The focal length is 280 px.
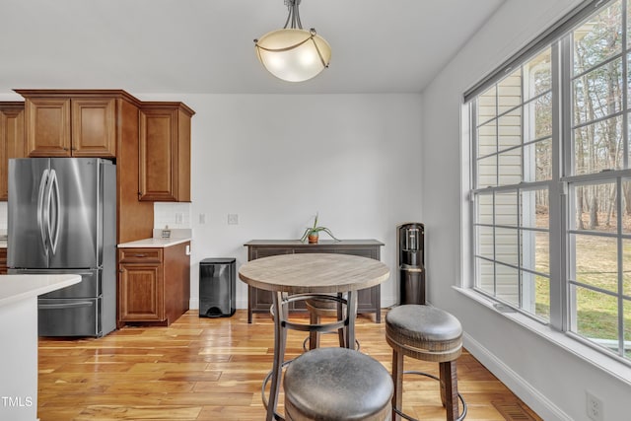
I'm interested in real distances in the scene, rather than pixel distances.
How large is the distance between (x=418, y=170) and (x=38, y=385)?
402 cm

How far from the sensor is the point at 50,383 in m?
2.03

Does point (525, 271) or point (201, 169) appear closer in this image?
point (525, 271)

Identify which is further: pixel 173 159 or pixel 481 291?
pixel 173 159

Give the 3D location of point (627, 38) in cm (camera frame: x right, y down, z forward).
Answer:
(143, -79, 130)

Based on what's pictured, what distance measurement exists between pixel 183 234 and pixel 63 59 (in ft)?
6.79

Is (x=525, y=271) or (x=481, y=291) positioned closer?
(x=525, y=271)

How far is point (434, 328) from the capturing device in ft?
4.51

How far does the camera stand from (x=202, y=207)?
3547 mm

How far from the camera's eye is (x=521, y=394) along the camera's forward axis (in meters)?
1.80

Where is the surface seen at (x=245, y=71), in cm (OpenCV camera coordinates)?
(-74, -146, 297)

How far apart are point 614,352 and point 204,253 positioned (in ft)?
11.7

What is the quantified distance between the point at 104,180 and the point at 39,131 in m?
0.89

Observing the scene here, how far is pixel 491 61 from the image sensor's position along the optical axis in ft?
6.97

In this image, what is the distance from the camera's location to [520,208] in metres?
2.02

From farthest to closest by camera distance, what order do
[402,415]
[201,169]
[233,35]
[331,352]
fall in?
[201,169]
[233,35]
[402,415]
[331,352]

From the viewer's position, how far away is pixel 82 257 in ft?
8.73

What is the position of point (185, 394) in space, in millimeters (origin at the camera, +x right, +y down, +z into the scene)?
(-867, 1233, 1889)

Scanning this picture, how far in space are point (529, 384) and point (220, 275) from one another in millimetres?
2821

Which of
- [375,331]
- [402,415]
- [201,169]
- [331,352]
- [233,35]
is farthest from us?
[201,169]

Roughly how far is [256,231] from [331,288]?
2402 millimetres

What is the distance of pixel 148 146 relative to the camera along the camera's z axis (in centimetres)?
323

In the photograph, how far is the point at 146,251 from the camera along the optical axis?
9.49 ft
